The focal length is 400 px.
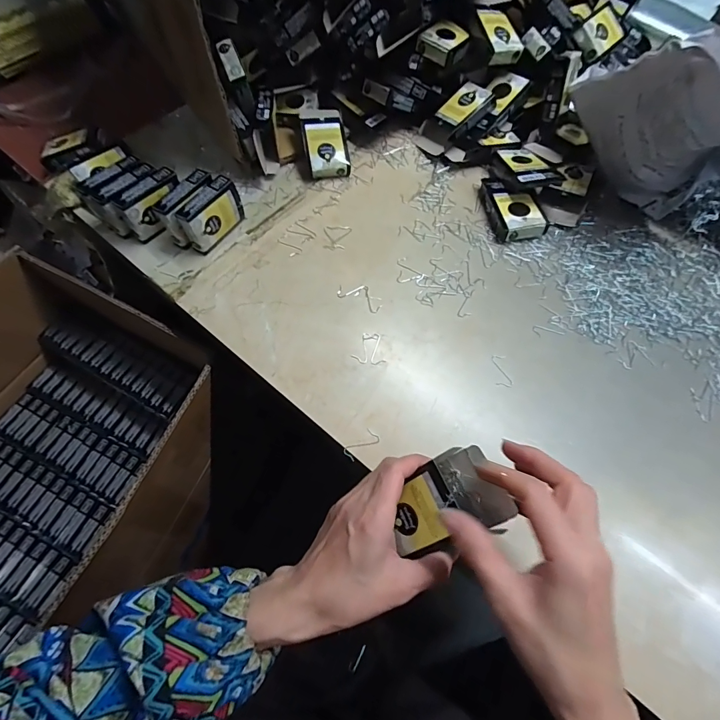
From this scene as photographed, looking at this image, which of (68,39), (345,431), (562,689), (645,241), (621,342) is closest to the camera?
(562,689)

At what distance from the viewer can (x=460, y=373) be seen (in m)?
0.41

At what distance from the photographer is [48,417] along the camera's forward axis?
24.03 inches

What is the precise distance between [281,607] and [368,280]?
0.33 meters

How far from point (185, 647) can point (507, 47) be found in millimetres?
685

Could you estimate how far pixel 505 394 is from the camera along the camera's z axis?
1.317ft

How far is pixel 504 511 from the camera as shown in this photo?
10.59 inches

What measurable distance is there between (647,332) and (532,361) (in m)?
0.14

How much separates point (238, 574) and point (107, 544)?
0.580 ft

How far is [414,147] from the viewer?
55.3 centimetres

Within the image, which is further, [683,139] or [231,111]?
[231,111]

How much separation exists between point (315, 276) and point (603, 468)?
0.35 m

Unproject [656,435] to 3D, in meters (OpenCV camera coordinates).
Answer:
(0.285, 0.073, 0.381)

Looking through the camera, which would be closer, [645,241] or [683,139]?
[683,139]

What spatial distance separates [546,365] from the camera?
0.41 metres

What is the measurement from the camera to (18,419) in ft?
1.99

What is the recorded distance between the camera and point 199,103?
52.0cm

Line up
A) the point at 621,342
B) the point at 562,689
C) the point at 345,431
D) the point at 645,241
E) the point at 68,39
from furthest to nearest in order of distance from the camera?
1. the point at 68,39
2. the point at 645,241
3. the point at 621,342
4. the point at 345,431
5. the point at 562,689

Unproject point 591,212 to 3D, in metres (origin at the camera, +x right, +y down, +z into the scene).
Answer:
(0.295, -0.188, 0.504)

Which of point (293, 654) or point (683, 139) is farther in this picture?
point (293, 654)

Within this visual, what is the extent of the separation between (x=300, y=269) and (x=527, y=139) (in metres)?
0.36

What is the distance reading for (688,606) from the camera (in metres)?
0.32

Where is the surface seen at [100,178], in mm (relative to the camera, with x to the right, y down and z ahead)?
(-286, -200, 436)
